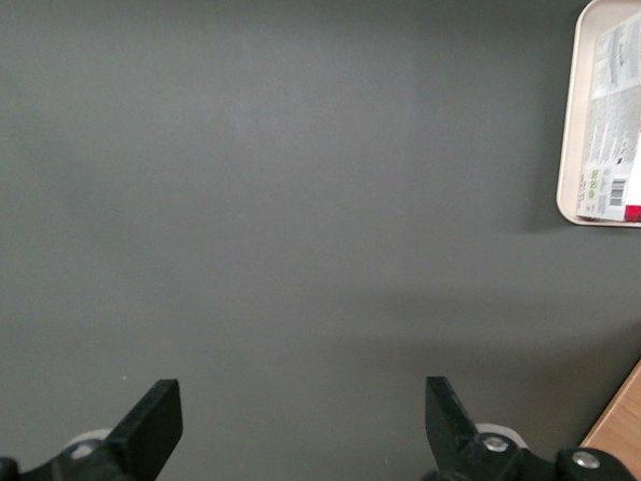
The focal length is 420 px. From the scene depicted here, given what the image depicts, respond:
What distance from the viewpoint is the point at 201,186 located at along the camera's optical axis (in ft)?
1.82

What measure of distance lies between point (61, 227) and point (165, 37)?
0.951 feet

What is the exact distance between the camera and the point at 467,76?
508 millimetres

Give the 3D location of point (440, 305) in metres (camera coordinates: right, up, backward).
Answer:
(0.159, -0.086, -0.550)

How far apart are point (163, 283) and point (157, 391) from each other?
470 mm

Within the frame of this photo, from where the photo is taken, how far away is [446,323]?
55.2cm

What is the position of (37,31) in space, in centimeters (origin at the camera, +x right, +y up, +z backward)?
(-35.9, 26.5, -54.4)

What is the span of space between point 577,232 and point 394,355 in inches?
11.19

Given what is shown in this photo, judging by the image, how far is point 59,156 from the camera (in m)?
0.56

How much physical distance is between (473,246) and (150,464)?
48.4cm

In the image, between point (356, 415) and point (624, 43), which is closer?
point (624, 43)

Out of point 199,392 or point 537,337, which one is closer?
point 537,337

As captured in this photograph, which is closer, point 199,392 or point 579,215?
point 579,215

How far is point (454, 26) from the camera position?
502 millimetres

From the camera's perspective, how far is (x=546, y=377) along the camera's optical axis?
551 millimetres

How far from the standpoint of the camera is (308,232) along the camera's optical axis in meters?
0.55

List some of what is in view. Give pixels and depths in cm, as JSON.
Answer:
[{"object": "red cookie box", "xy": [631, 112], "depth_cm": 42.3}, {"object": "tray", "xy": [574, 145], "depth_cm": 50.7}]

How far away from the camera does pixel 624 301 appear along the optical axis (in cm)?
52.9
